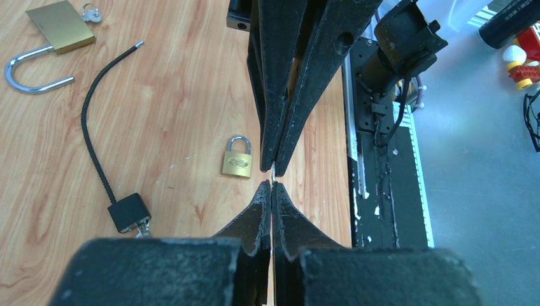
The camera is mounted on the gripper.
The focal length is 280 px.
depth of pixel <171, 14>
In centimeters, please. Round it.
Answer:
42 centimeters.
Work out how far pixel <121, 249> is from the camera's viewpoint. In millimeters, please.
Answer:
33 millimeters.
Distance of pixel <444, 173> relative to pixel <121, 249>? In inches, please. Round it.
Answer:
21 inches.
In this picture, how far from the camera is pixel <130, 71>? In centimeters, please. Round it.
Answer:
37 centimeters.
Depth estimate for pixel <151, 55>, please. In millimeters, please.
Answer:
388 millimeters.
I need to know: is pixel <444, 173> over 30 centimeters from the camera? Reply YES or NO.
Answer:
YES.
